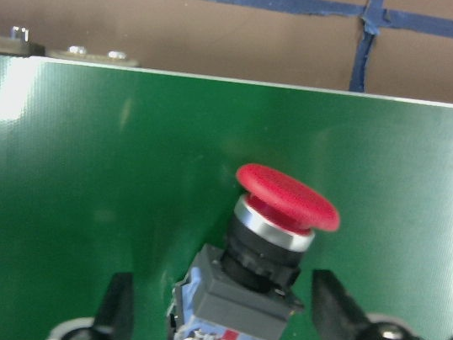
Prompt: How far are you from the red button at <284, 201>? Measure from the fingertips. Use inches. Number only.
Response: 1.8

